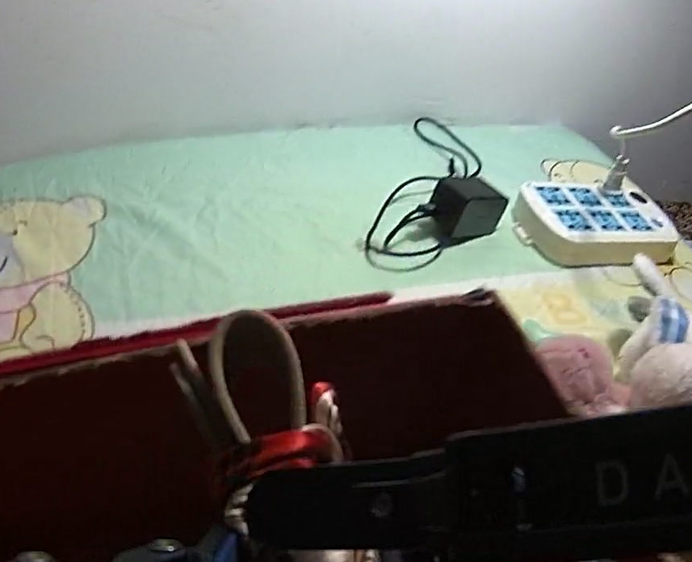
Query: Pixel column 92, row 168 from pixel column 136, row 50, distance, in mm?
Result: Roughly 125 mm
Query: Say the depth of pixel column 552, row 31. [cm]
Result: Roughly 67.6 cm
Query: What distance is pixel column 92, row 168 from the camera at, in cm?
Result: Roughly 55.1 cm
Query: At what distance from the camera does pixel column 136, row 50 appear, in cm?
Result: Roughly 53.5 cm
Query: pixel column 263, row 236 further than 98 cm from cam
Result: No
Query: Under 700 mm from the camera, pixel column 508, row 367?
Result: Yes
